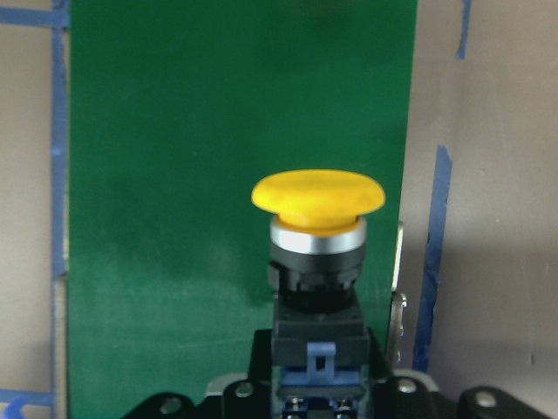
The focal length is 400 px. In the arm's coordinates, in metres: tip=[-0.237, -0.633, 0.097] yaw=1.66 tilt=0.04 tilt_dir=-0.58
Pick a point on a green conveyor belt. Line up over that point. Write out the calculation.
Green conveyor belt: pixel (202, 98)
Where the gripper would land: (312, 355)
Gap right in the image ≈ -0.045 m
Gap up in the image ≈ 0.104 m
Image right, in the arm's axes = (cos(yaw), sin(yaw)) = (cos(1.66), sin(1.66)) = (-0.089, 0.996)
Image up, in the arm's axes = (-sin(yaw), cos(yaw)) = (-0.996, -0.089)
Move = gap right × image right + gap up × image up = -0.045 × (-0.089, 0.996) + 0.104 × (-0.996, -0.089) = (-0.100, -0.054) m
Goal = tip + move = (-0.237, -0.633) + (-0.100, -0.054) = (-0.337, -0.687) m
Distance to move = √((-0.100)² + (-0.054)²) = 0.114 m
Lined up before moving (within 0.02 m)? 0.114 ≥ 0.02, so no
